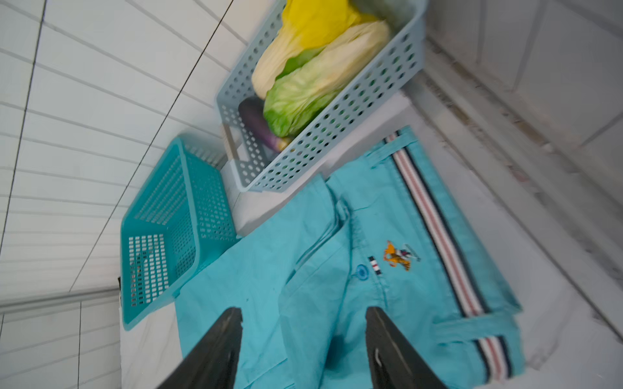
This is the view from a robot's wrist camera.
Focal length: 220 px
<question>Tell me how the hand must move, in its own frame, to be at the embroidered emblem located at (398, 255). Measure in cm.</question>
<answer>9.4 cm right, then 6.2 cm down, then 11.0 cm forward</answer>
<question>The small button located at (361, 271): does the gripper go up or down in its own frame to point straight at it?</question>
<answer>down</answer>
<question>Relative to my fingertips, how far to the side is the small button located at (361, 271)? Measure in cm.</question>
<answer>6.4 cm right</answer>
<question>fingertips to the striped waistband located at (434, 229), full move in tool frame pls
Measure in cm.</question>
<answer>11.6 cm right, then 2.7 cm down, then 10.2 cm forward</answer>
